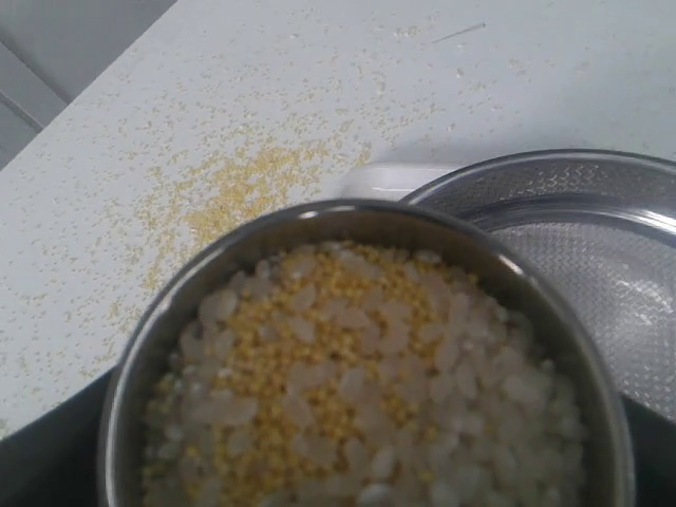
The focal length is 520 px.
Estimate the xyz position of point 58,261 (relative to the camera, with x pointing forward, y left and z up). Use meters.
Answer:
(0.373, 0.198, -0.022)

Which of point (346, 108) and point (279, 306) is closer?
point (279, 306)

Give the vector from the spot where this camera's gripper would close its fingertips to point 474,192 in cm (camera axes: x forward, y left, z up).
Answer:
(13.4, -6.6, 5.0)

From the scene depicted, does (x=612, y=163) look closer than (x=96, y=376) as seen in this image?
Yes

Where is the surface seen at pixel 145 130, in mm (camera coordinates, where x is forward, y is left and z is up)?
(417, 153, 80)

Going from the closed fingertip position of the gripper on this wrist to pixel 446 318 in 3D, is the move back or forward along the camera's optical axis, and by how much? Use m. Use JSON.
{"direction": "back", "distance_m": 0.035}

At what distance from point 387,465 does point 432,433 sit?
11 mm

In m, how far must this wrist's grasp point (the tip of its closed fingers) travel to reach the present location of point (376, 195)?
0.194

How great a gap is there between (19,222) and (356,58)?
28.7cm

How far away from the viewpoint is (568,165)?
0.767 ft

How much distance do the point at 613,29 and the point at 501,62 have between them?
7.0cm

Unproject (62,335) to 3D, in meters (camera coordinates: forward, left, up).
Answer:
(0.339, 0.177, -0.068)

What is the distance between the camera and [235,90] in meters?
0.409

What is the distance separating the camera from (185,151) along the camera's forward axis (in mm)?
392

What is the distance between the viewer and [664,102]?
0.295 metres

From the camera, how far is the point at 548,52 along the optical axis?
33.9cm

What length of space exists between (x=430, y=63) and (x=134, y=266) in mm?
245

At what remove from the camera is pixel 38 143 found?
450 mm

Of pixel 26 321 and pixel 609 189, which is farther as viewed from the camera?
pixel 26 321

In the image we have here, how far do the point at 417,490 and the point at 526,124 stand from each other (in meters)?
0.289

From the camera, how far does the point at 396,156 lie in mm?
330

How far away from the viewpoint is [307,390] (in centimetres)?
7.5

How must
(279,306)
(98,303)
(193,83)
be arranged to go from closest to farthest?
(279,306) < (98,303) < (193,83)

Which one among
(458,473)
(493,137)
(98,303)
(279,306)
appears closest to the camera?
(458,473)

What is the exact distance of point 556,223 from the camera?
26.0 centimetres

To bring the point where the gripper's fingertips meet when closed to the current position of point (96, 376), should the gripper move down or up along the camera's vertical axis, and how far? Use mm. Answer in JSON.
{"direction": "down", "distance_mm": 56}

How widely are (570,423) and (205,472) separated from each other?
5.1 cm
